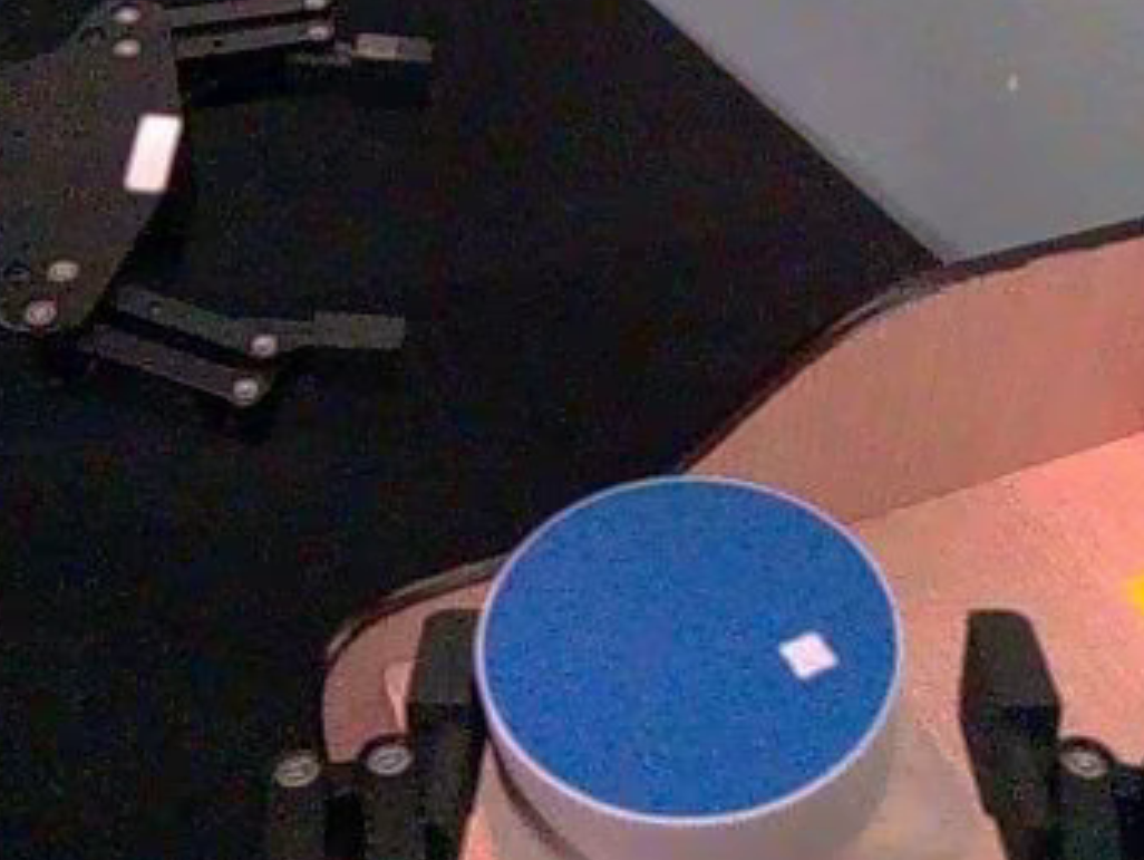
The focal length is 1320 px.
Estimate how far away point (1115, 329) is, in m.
0.266
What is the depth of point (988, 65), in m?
0.463
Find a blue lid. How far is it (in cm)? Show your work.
Pixel: (690, 650)
Opposite edges: (480, 649), (898, 649)
Apparent size = 898 - 480 = 418 px
Real size ≈ 4.6 cm
Distance = focal length · real size / apparent size = 1320 · 4.6 / 418 = 14.5 cm
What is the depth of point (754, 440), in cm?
23.9
